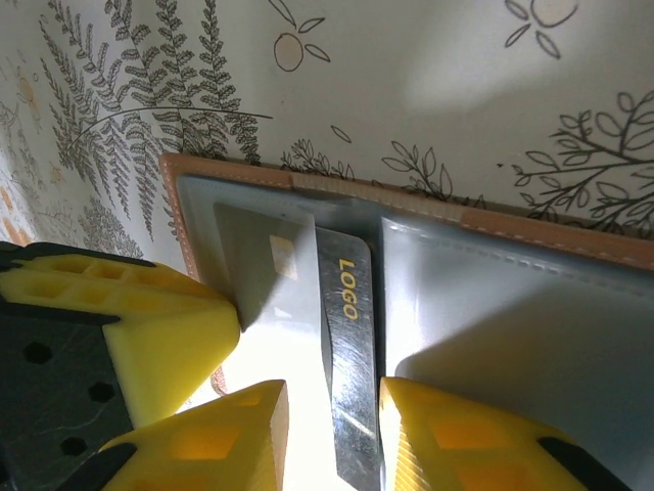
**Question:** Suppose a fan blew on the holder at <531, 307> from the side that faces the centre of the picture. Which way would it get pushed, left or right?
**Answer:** Right.

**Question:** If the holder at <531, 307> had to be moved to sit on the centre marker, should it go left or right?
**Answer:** Left.

